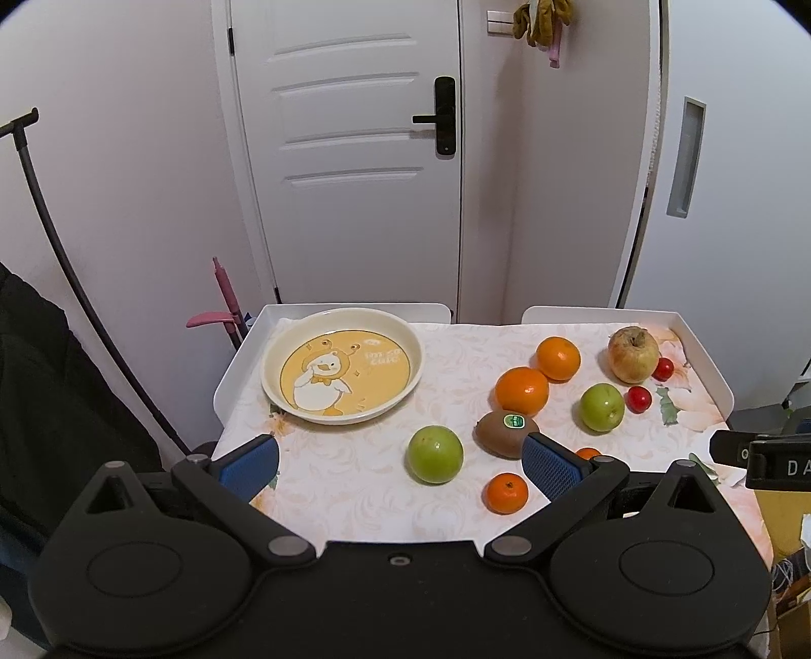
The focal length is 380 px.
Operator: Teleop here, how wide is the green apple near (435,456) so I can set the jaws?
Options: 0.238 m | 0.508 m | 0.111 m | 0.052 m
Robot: 0.052 m
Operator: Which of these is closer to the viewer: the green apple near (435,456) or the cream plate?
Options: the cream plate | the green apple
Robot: the green apple
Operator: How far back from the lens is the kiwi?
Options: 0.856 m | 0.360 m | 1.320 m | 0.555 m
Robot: 0.360 m
